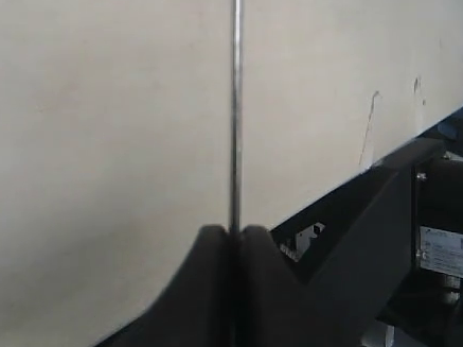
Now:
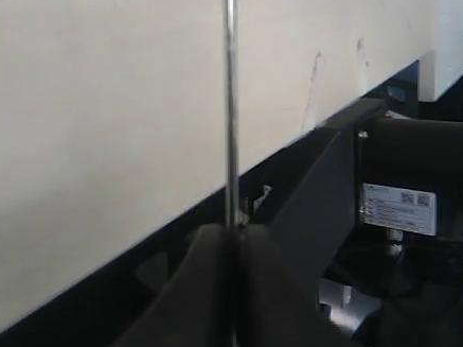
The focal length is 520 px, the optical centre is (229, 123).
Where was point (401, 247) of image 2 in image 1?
[458, 296]
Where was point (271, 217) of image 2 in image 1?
[324, 257]
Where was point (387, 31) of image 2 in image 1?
[444, 70]
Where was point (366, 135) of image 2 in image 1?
[424, 176]
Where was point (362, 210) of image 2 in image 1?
[419, 254]
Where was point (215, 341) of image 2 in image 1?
on the gripper
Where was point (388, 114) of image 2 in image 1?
[446, 155]
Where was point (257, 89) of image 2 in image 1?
[316, 127]
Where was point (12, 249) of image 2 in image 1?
[85, 279]
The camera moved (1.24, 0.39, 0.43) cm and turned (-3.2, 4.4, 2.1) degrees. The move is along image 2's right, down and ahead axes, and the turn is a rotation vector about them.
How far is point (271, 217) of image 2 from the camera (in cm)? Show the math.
Same point in image 1: (324, 257)
Lens distortion: small
Without the rotation = (324, 257) rotated by (3.2, -4.4, -2.1) degrees = (286, 222)
Parallax in x = 286 − 271 = 15 px
Pixels from centre = 286 − 229 = 57 px
Depth = (focal length × move right − pixels from centre × move ahead) / parallax = (520 × 1.24 − 57 × 0.43) / 15 = (644.8 − 24.51) / 15 = 620.29 / 15 = 41.4 cm
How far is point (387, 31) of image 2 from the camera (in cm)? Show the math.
Same point in image 1: (444, 70)
Lens distortion: small
Without the rotation = (444, 70) rotated by (3.2, -4.4, -2.1) degrees = (397, 35)
Parallax in x = 397 − 387 = 10 px
Pixels from centre = 397 − 229 = 168 px
Depth = (focal length × move right − pixels from centre × move ahead) / parallax = (520 × 1.24 − 168 × 0.43) / 10 = (644.8 − 72.24) / 10 = 572.56 / 10 = 57.3 cm
